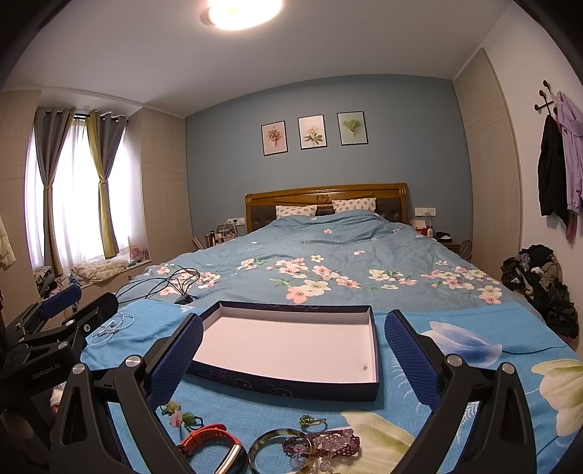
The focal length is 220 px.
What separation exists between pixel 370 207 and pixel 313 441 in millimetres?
2098

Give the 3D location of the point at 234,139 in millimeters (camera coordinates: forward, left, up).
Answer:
(2487, 737, 1423)

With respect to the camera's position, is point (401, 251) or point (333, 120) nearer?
point (401, 251)

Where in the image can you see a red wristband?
(207,439)

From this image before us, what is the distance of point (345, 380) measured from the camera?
0.782 ft

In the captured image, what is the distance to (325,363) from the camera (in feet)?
0.906

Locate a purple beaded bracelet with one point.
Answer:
(328, 443)

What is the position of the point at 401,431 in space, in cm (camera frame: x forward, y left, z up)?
(14.7, -10.6, -17.4)

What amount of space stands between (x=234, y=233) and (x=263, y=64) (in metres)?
2.031

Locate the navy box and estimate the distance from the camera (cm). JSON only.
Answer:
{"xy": [291, 387], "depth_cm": 21.5}

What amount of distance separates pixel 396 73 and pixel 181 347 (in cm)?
296.5

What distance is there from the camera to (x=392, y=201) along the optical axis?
6.793ft

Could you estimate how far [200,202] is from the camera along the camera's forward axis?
281.6 centimetres

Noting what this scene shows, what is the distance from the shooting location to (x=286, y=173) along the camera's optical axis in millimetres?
2419

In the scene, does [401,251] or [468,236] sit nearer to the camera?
[401,251]

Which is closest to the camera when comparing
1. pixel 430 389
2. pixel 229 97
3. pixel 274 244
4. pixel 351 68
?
pixel 430 389

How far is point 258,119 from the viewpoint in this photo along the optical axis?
2351 mm

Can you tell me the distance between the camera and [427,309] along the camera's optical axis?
51.2cm

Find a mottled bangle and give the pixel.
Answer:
(278, 450)

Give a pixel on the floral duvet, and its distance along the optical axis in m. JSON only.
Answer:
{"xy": [328, 263], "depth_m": 1.003}

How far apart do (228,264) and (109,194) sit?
208.8 centimetres

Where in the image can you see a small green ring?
(309, 421)

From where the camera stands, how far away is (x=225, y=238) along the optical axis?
2628 millimetres
